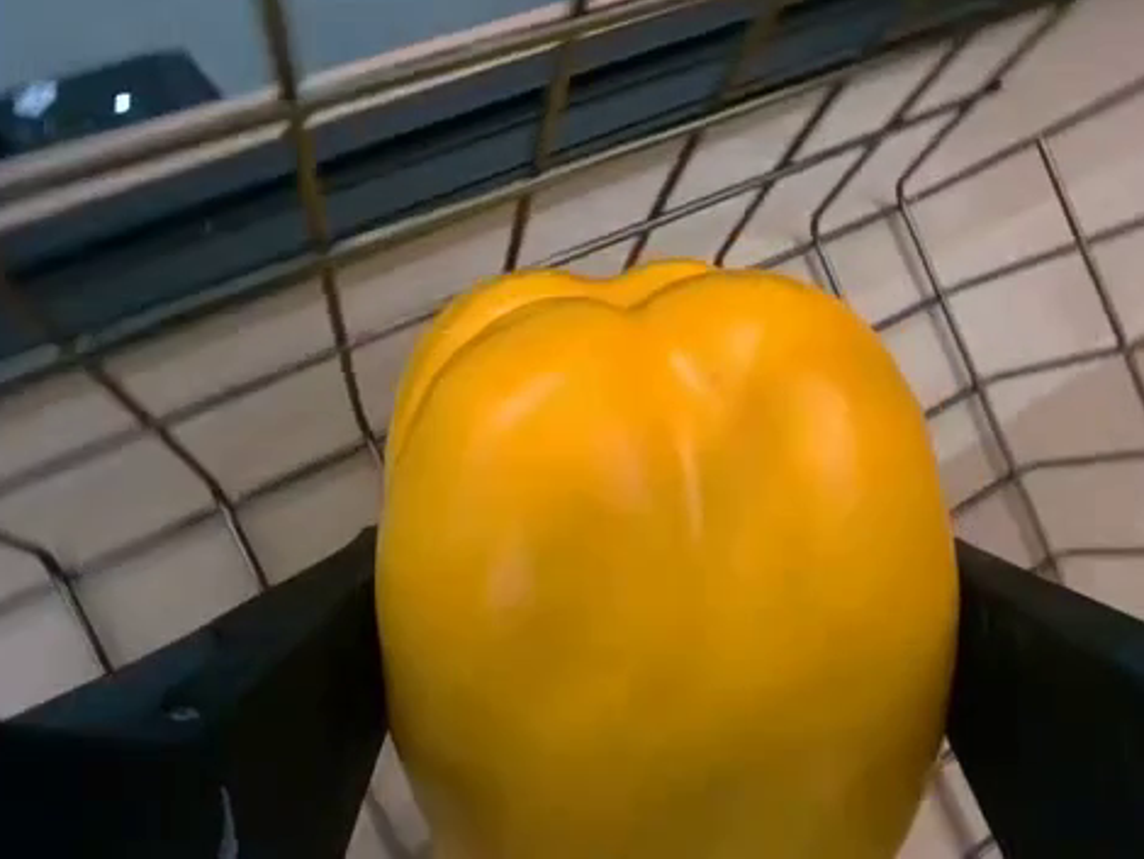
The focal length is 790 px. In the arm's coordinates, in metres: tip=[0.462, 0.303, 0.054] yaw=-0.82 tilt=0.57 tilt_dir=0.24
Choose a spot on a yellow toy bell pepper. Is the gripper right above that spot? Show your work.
Yellow toy bell pepper: at (660, 556)
Where the gripper would land: (668, 567)
Gap right in the image ≈ -0.011 m
Gap up in the image ≈ 0.002 m
Image right, in the arm's axes = (cos(yaw), sin(yaw)) = (cos(-0.82), sin(-0.82)) = (0.682, -0.731)
Image up, in the arm's axes = (-sin(yaw), cos(yaw)) = (0.731, 0.682)
Move = gap right × image right + gap up × image up = -0.011 × (0.682, -0.731) + 0.002 × (0.731, 0.682) = (-0.006, 0.009) m
New position = tip + move = (0.462, 0.303) + (-0.006, 0.009) = (0.456, 0.312) m
Length of the move = √((-0.006)² + 0.009²) = 0.011 m
Lined up (within 0.02 m)? 0.011 < 0.02, so yes
